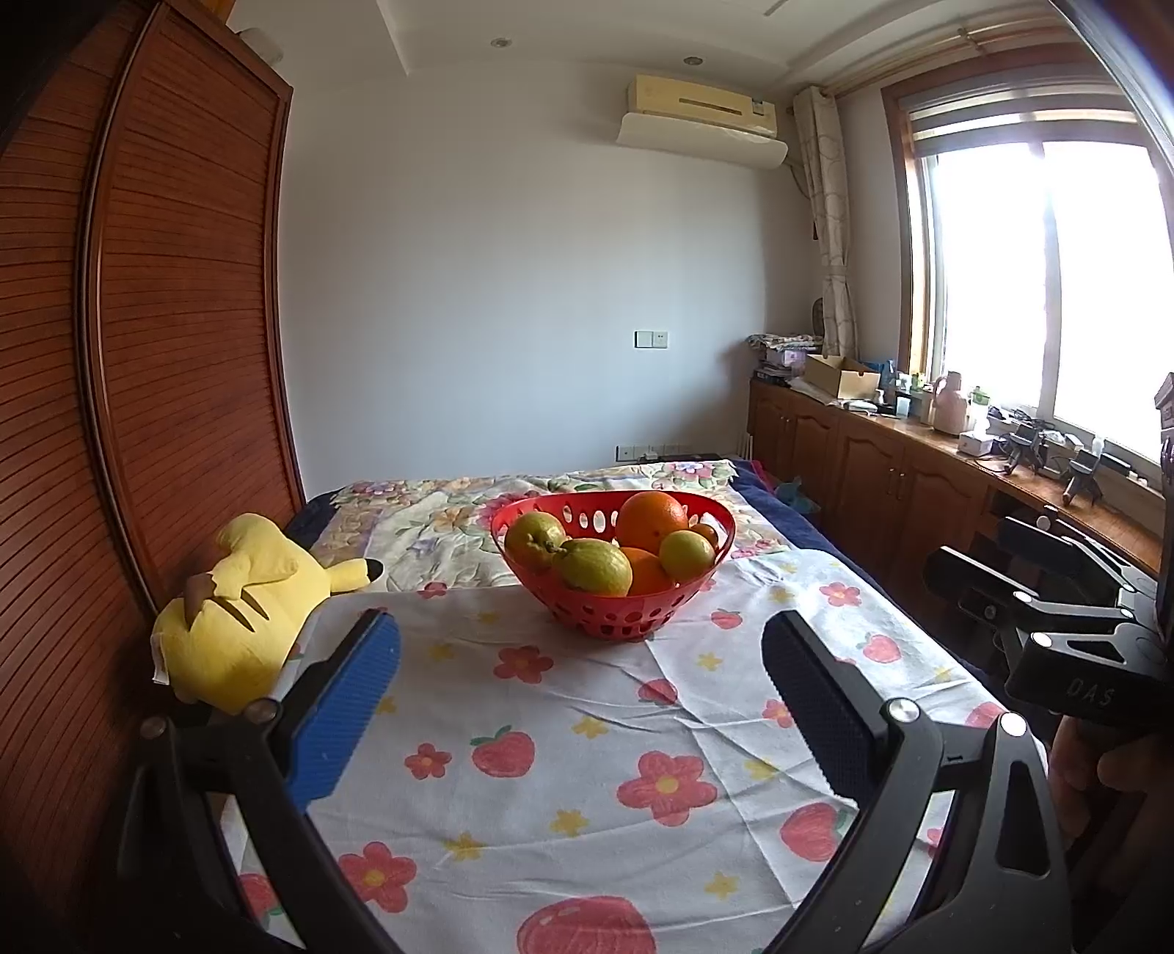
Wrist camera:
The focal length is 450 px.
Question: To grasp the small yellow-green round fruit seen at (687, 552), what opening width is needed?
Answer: 4.8 centimetres

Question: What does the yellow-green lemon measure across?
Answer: 4.4 centimetres

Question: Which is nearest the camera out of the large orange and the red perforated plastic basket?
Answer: the red perforated plastic basket

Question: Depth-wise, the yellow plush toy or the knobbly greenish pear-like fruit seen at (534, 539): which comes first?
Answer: the knobbly greenish pear-like fruit

